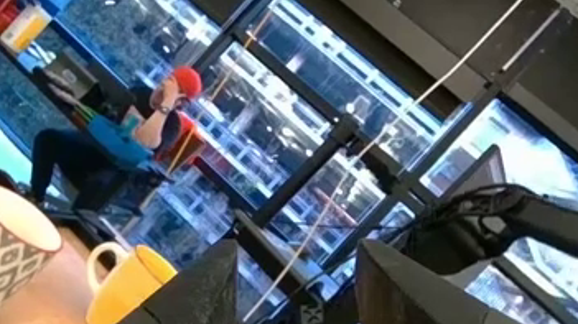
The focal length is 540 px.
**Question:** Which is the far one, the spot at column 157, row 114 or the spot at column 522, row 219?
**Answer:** The spot at column 157, row 114

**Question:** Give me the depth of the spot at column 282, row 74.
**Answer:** 3.37 meters

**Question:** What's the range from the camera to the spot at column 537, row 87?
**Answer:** 3.15 meters

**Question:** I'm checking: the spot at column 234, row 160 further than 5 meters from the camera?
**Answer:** No

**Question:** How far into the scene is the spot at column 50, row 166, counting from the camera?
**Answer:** 2.40 meters

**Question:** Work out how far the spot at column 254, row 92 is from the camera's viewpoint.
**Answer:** 3.38 meters

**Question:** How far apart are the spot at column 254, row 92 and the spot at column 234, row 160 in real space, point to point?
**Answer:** 0.45 meters

